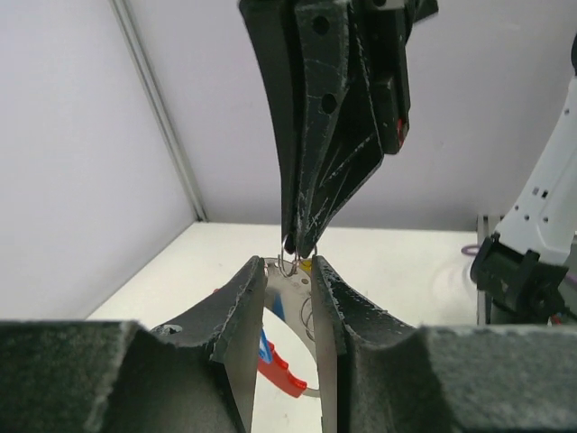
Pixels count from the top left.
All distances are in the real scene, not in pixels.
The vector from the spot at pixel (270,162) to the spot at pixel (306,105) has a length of 69 cm.
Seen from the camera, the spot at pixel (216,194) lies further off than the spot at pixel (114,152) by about 19 cm.
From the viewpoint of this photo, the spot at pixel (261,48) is 17 cm away.
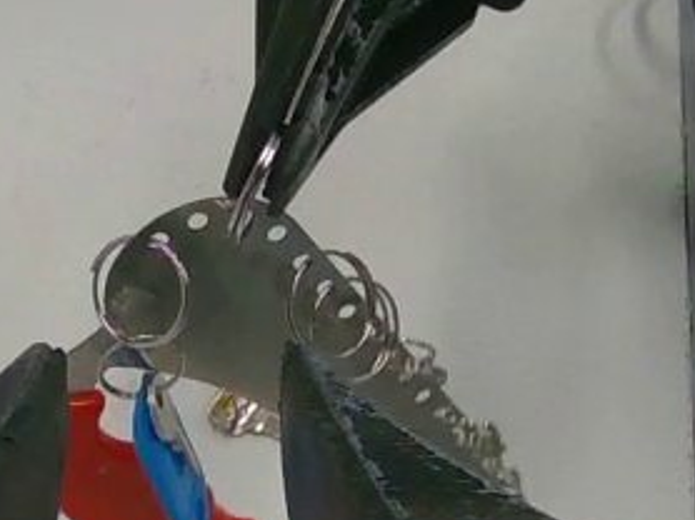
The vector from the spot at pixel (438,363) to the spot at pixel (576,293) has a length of 7 cm.
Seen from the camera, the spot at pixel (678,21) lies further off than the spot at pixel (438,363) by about 13 cm.
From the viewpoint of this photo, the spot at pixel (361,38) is 17 cm away.
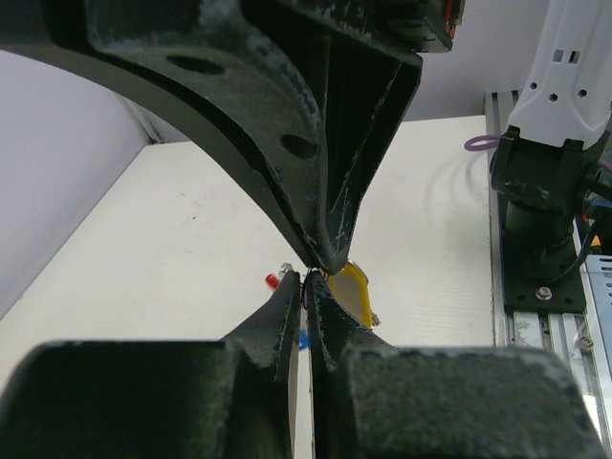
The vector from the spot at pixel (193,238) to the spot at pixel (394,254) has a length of 31 cm.
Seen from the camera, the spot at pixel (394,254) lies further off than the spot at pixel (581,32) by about 20 cm.
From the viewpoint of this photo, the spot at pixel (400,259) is 45 cm away.
